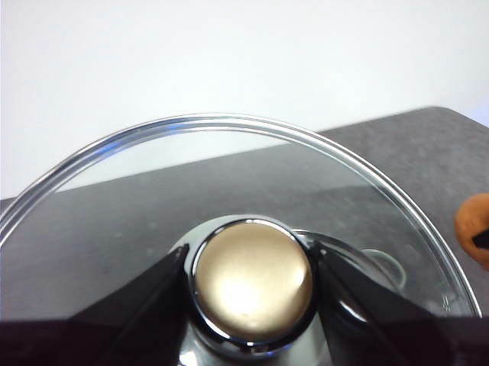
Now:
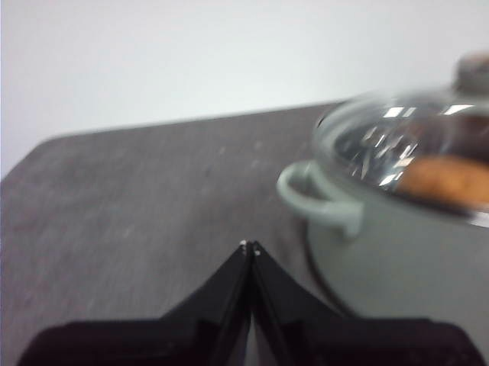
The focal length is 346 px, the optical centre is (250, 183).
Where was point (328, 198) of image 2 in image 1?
out of view
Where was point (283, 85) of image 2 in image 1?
[169, 150]
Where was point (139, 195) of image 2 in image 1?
[32, 314]
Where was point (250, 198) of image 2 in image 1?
hidden
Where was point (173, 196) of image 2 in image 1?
[67, 311]
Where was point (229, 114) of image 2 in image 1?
[118, 180]
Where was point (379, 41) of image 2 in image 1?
[252, 108]
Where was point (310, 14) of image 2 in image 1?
[188, 90]
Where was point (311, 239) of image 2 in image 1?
out of view
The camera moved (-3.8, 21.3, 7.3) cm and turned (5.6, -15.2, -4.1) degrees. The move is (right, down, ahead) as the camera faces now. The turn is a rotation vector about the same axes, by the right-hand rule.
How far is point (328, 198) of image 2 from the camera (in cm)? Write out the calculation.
In image 1: out of view, so can't triangulate
Estimated depth ~ 24.0 cm
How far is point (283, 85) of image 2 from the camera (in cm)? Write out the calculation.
In image 1: (169, 150)
Lens distortion: small
With the camera's turn undone = (169, 150) rotated by (-5.6, 15.2, 4.1) degrees = (264, 182)
Parallax in y = 182 - 85 = 97 px
Pixels from centre = 182 - 183 = -1 px
Depth = (focal length * move down - pixels from centre * move ahead) / parallax = (346 * 21.3 - (-1) * 7.3) / 97 = (7369.8 - (-7.3)) / 97 = 7377.1 / 97 = 76.1 cm
